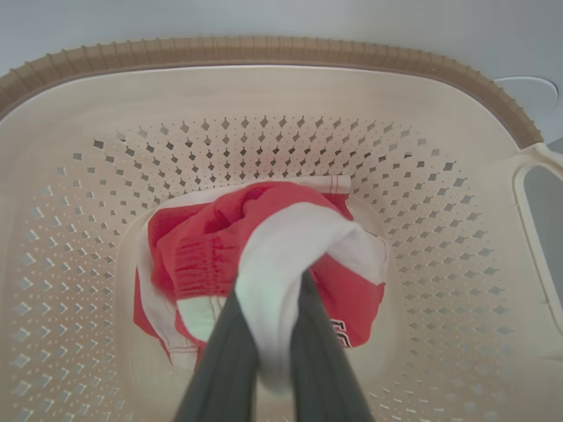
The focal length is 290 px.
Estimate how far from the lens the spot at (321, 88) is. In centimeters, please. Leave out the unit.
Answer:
18.2
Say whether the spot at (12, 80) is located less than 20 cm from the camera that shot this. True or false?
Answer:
true
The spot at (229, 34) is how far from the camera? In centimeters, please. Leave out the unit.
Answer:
15.5
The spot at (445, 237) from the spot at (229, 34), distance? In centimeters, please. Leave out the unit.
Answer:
18.1
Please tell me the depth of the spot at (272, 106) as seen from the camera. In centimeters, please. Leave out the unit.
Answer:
19.2
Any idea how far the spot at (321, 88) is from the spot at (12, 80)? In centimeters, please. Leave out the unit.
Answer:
16.3
